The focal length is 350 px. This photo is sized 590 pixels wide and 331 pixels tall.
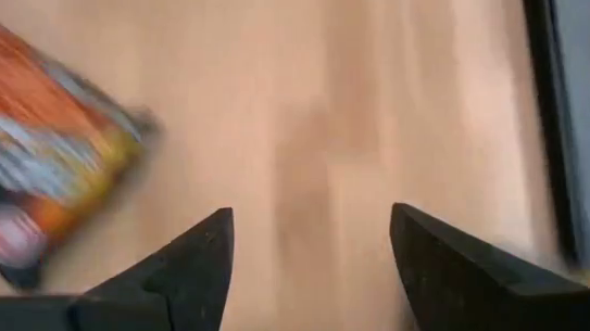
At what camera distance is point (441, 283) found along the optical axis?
0.264ft

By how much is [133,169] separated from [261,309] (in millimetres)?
123

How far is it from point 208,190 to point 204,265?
0.514 ft

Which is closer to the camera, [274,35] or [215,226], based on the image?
[215,226]

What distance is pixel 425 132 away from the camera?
301 millimetres

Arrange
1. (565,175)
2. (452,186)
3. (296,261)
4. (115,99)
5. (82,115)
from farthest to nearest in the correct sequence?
1. (565,175)
2. (452,186)
3. (296,261)
4. (115,99)
5. (82,115)

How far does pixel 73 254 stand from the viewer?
193 mm

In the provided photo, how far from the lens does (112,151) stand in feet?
0.62

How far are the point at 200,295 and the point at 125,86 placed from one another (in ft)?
0.60

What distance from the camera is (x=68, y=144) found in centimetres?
17.7

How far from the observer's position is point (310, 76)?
265 millimetres

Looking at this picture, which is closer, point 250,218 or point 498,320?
point 498,320

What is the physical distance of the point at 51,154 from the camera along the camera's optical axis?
173 millimetres

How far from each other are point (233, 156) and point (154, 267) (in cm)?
17.2

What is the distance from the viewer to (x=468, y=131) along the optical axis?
32.0cm

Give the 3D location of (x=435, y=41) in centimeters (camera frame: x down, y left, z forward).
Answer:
(-10.8, -12.1, 31.7)

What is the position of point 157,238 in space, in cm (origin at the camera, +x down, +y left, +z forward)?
(4.5, 8.5, 21.2)
